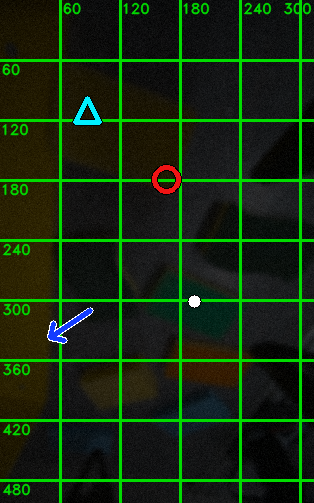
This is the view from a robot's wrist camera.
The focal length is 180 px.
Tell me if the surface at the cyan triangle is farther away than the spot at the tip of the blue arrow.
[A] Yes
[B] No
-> [B] No
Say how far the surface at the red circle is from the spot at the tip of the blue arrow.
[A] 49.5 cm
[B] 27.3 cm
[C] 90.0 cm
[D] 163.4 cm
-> [B] 27.3 cm
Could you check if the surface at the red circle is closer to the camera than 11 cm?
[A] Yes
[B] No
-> [B] No
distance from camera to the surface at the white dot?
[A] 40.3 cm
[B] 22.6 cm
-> [B] 22.6 cm
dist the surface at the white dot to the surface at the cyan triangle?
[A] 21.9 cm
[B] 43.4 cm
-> [A] 21.9 cm
